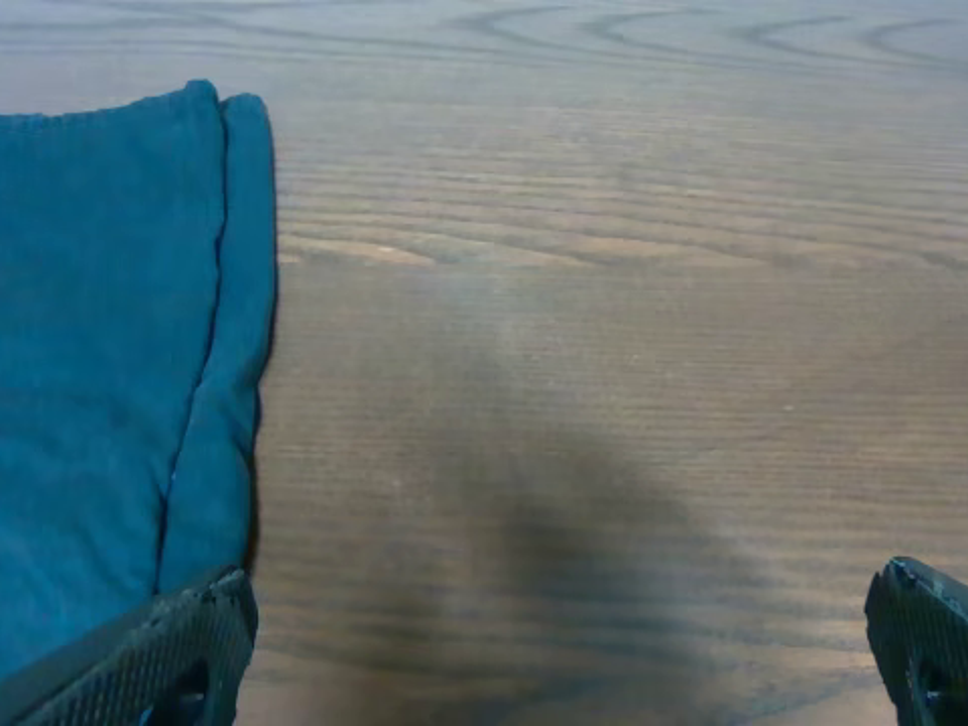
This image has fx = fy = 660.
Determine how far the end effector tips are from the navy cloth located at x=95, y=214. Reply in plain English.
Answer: About 31.9 cm straight-line.
